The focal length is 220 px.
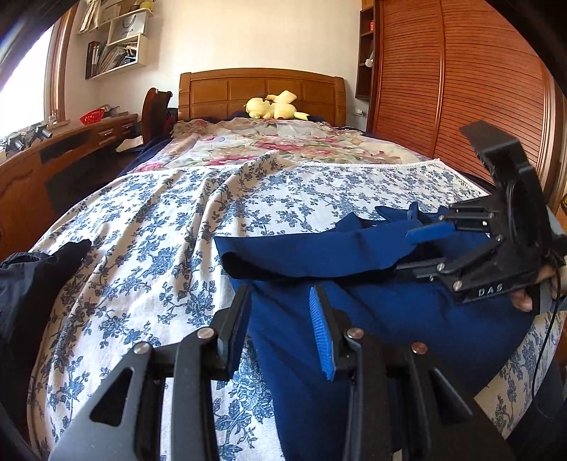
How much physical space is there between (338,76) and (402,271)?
2.133 m

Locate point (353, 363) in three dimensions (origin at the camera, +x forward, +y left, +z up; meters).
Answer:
(0.065, -0.025, -0.045)

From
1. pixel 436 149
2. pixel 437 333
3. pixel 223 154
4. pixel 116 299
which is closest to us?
pixel 437 333

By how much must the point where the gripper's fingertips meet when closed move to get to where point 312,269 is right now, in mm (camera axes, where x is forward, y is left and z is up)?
(83, -31, 2)

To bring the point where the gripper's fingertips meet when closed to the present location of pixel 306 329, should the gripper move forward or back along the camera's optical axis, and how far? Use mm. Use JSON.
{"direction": "forward", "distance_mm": 22}

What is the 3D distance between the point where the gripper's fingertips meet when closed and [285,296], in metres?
0.064

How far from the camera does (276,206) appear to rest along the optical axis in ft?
1.379

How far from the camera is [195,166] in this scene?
2.060 feet

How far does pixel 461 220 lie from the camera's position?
0.169 meters

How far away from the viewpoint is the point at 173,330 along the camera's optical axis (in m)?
0.182

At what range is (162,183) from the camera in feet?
1.554

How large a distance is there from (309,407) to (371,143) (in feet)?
3.974

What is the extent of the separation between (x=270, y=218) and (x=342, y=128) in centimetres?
156.3

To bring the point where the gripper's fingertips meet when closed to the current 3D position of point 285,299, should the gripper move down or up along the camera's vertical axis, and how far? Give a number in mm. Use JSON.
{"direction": "down", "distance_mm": 21}

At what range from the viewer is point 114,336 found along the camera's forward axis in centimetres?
15.5

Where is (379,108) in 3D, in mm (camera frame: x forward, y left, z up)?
(1398, -779, 1014)

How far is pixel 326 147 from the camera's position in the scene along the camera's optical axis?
3.215 ft

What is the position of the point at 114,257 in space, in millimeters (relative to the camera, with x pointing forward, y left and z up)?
(253, 247, -32)

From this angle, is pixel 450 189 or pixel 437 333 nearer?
pixel 437 333

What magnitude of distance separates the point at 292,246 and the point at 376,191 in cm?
39.9

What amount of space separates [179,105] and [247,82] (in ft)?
1.909

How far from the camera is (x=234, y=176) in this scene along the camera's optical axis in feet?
1.559

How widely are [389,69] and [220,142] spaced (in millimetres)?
1375

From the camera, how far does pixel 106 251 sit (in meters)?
0.258

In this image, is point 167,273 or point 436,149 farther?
point 436,149

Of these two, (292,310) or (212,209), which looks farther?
(212,209)

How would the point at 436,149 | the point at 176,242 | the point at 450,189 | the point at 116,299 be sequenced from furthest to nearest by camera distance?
the point at 436,149 → the point at 450,189 → the point at 176,242 → the point at 116,299
